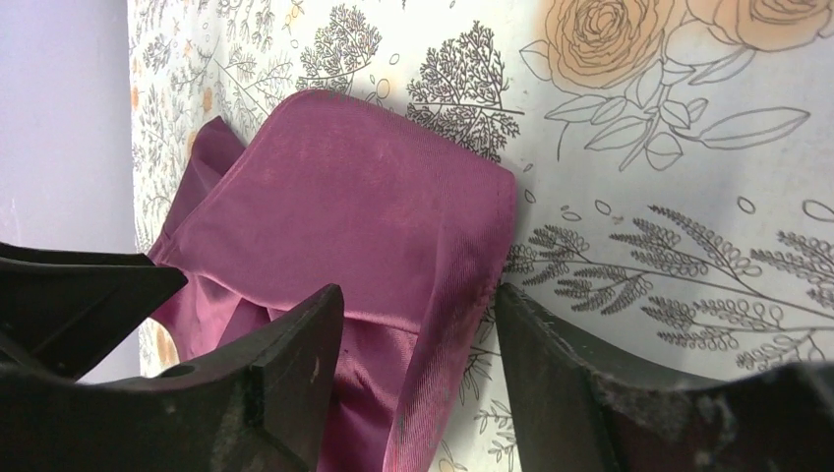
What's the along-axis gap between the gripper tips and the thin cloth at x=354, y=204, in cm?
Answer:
5.5cm or so.
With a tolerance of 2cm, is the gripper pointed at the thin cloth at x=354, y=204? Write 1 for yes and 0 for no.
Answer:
0
